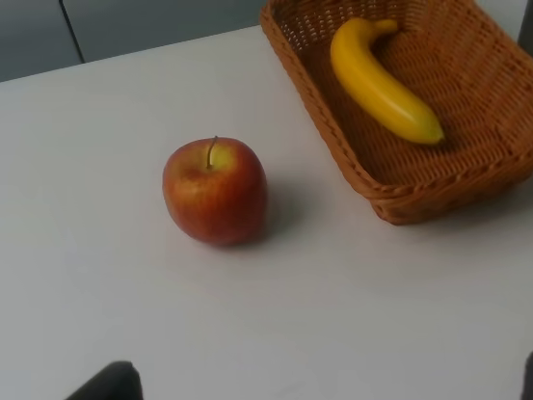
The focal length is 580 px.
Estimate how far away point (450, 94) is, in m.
0.567
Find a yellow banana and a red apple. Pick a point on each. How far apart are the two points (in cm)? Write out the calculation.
Yellow banana: at (383, 79), depth ≈ 52.7 cm
Red apple: at (214, 191), depth ≈ 42.5 cm
Gap across the image ≈ 17.2 cm
Depth gap = 52.7 - 42.5 = 10.2 cm
Straight-line distance = √(gap across the image² + depth gap²) = √(17.2² + 10.2²) = 20.0 cm
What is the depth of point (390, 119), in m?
0.512
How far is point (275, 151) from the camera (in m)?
0.545
